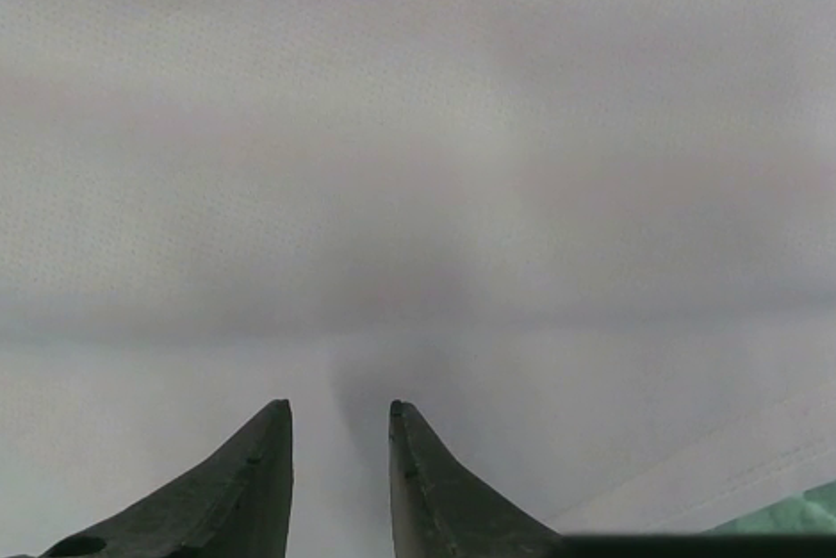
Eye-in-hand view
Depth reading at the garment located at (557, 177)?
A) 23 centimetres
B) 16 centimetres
B) 16 centimetres
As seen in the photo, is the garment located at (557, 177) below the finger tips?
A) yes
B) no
B) no
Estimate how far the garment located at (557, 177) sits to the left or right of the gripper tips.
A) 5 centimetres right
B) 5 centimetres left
A) 5 centimetres right
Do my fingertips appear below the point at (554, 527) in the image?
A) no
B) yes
A) no
